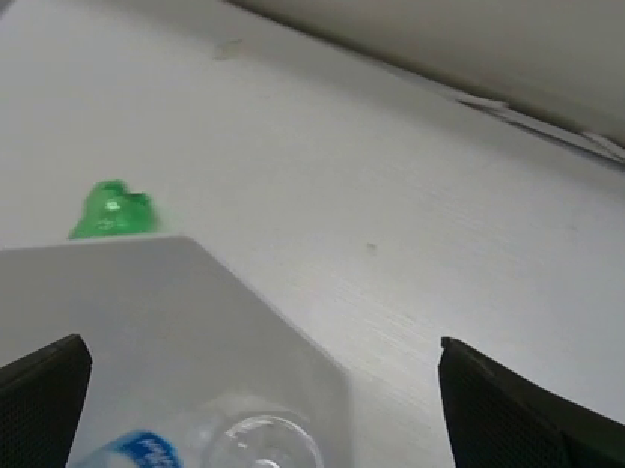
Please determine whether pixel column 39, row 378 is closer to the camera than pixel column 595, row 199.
Yes.
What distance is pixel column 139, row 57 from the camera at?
I'd say 63.6 cm.
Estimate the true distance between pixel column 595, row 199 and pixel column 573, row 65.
About 11.6 cm apart.
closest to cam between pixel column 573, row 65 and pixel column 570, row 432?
pixel column 570, row 432
